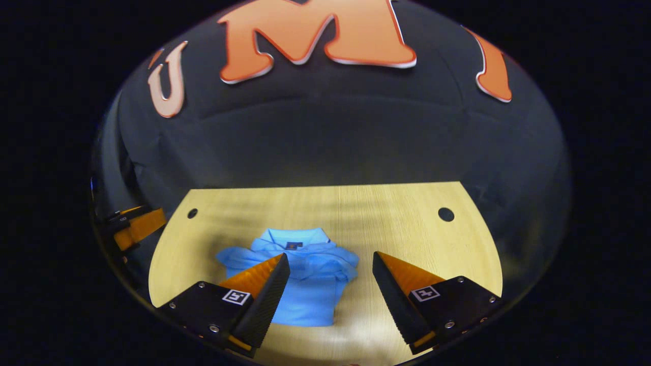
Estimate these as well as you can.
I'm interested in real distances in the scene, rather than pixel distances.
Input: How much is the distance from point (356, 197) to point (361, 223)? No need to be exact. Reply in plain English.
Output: Straight line: 10 centimetres.
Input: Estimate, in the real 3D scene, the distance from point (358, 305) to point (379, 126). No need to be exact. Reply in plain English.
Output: About 42 centimetres apart.
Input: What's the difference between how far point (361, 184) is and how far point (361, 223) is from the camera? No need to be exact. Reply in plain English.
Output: 10 centimetres, approximately.
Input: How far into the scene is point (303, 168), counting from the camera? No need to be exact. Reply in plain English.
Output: It's roughly 45 centimetres from the lens.
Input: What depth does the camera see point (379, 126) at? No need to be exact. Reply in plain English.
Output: 32 centimetres from the camera.
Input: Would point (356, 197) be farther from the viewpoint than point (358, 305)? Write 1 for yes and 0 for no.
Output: 1
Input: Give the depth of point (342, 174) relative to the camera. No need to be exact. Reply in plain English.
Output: Close to 47 centimetres.
